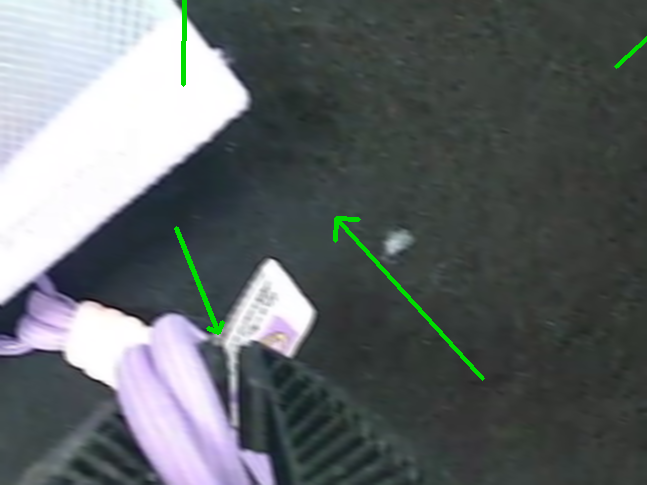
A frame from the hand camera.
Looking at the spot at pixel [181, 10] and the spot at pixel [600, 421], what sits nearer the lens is the spot at pixel [181, 10].
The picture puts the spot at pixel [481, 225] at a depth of seventeen centimetres.
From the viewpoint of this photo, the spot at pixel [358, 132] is sixteen centimetres away.
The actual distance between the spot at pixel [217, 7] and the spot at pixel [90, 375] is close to nine centimetres.
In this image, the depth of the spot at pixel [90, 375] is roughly seventeen centimetres.
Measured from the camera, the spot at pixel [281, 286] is seventeen centimetres away.
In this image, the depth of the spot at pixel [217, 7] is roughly fifteen centimetres.
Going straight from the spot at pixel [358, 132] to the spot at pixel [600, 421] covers ten centimetres.
